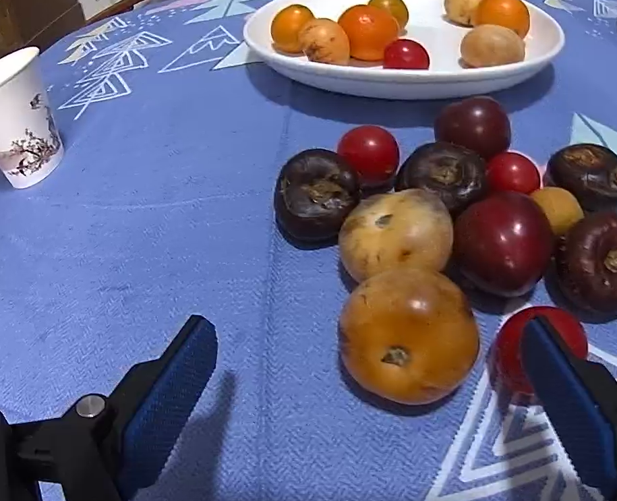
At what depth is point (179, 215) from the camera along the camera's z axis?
21.0cm

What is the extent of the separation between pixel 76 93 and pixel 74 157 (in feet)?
0.43

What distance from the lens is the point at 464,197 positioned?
166 millimetres

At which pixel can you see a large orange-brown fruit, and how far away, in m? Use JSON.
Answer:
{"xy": [408, 336], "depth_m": 0.116}

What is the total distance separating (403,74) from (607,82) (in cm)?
20.7

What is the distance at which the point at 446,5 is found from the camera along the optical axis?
1.049ft

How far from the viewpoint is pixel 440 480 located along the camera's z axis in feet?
0.38

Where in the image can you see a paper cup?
[13,117]

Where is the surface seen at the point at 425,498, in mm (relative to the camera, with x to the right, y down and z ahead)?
(34, 80, 112)

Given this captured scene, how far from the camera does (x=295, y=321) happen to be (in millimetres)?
162

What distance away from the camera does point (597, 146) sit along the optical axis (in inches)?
6.88

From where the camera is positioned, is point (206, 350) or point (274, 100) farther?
point (274, 100)

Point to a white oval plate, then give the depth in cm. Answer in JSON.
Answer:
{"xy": [536, 67], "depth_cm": 21.1}

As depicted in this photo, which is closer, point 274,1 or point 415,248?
point 415,248

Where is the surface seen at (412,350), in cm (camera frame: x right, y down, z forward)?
(2.9, 2.9, 11.5)

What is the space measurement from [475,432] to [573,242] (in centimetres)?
8.1

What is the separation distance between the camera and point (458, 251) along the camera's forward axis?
0.15m

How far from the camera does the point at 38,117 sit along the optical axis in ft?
0.77

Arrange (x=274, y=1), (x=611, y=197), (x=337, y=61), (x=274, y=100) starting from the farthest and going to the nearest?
(x=274, y=1), (x=274, y=100), (x=337, y=61), (x=611, y=197)
